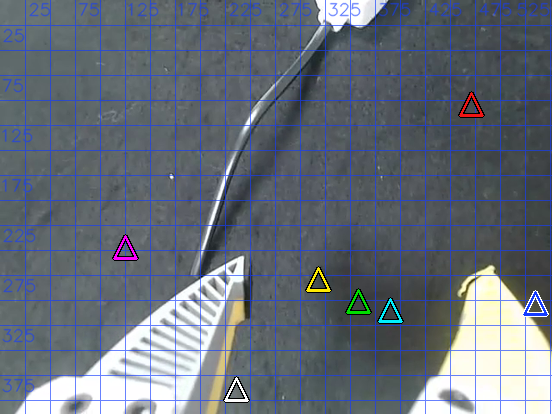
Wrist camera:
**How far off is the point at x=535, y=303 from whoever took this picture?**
About 14.6cm.

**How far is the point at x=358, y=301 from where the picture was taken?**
About 15.9cm.

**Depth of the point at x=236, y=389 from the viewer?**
About 16.1cm.

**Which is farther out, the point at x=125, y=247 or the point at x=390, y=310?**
The point at x=125, y=247.

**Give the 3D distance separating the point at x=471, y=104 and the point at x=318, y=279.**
About 9.7cm.

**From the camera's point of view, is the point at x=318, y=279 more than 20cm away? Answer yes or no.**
No.

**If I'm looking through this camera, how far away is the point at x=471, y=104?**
About 16.5cm.

